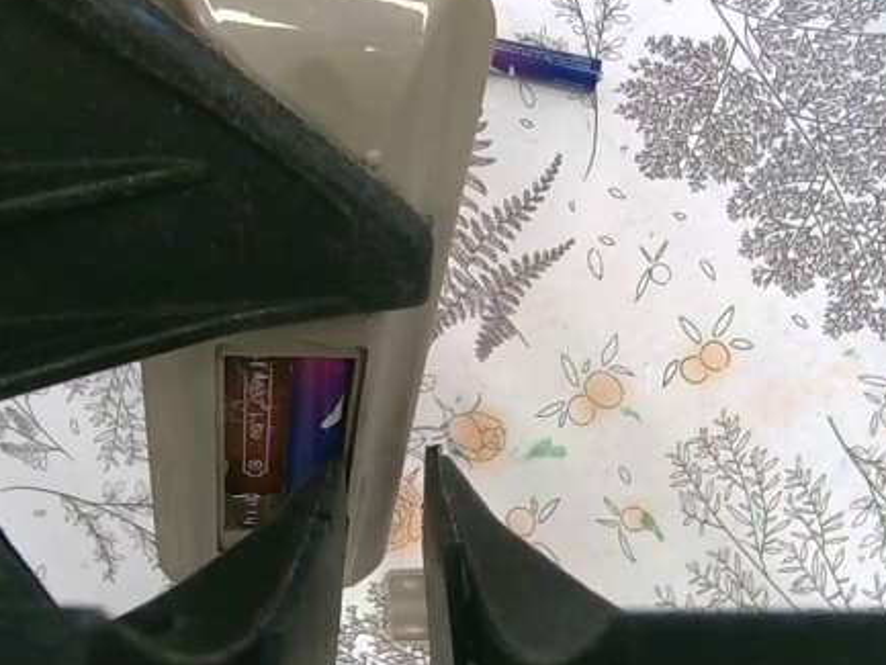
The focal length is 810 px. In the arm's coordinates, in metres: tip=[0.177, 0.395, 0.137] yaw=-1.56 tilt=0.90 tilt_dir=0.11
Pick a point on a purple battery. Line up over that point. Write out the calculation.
Purple battery: at (320, 381)
Going straight down, the gripper lands at: (385, 473)
Gap right in the picture ≈ -0.008 m
Gap up in the picture ≈ 0.017 m
Picture right, in the arm's axes = (cos(yaw), sin(yaw)) = (cos(-1.56), sin(-1.56)) = (0.011, -1.000)
Picture up, in the arm's axes = (-sin(yaw), cos(yaw)) = (1.000, 0.011)
Move = gap right * picture right + gap up * picture up = -0.008 * (0.011, -1.000) + 0.017 * (1.000, 0.011) = (0.017, 0.008) m
Target = tip + move = (0.177, 0.395) + (0.017, 0.008) = (0.194, 0.403) m
Length of the move = sqrt(0.017^2 + 0.008^2) = 0.019 m
Lined up before moving (within 0.02 m)? 0.019 < 0.02, so yes
